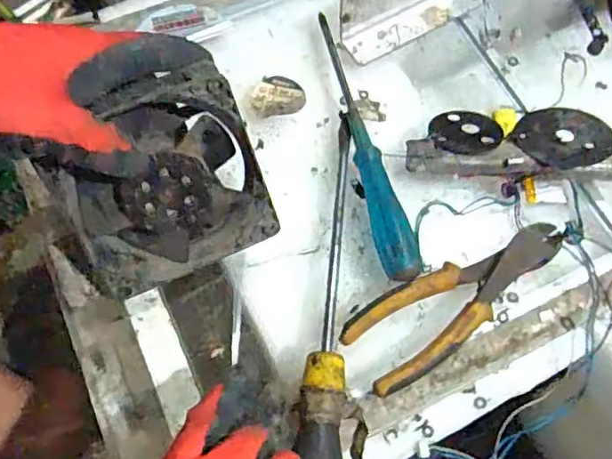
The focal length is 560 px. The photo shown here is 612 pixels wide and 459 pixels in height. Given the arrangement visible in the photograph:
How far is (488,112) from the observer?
45.3 centimetres

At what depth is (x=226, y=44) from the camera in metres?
0.487

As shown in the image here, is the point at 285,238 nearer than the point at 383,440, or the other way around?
the point at 383,440

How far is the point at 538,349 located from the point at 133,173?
11.76 inches

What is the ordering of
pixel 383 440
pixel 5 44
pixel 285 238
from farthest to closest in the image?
pixel 285 238 > pixel 383 440 > pixel 5 44

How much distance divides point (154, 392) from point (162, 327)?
0.043 m

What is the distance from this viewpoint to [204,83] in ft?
1.096

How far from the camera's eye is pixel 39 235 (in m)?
0.778

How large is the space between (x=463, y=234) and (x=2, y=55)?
1.007ft

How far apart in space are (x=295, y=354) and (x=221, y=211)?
11.1cm

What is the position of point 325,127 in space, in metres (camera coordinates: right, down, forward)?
(0.016, -0.082, 0.453)

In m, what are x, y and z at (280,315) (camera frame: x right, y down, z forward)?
(-0.018, 0.061, 0.401)

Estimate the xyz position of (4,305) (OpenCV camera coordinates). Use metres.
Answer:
(-0.393, 0.099, 0.755)

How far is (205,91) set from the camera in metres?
0.336

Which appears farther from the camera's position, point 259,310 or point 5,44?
point 259,310

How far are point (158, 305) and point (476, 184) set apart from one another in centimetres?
24.9

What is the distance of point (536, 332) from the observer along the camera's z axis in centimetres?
38.4

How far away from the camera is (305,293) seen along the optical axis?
0.404 m

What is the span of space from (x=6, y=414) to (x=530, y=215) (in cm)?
49.9

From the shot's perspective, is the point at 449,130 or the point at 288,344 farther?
the point at 449,130

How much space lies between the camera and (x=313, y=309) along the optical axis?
400 mm

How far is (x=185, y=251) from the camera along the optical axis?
39.0cm

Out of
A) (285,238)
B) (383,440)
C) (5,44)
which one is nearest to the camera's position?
(5,44)
